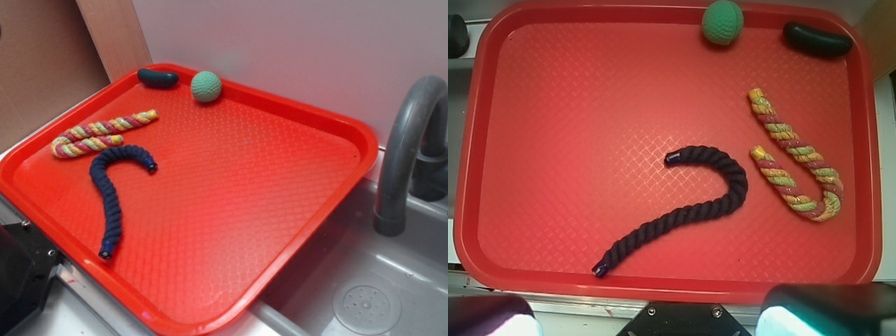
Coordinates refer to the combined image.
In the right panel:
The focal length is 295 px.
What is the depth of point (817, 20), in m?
0.289
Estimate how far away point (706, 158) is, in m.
0.278
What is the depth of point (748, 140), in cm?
29.0
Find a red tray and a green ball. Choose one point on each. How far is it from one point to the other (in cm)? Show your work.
Red tray: at (549, 124), depth ≈ 29.7 cm
Green ball: at (723, 22), depth ≈ 27.8 cm
Gap across the image ≈ 20.0 cm
Depth gap = 29.7 - 27.8 = 1.9 cm
Distance = √(gap across the image² + depth gap²) = √(20.0² + 1.9²) = 20.1 cm
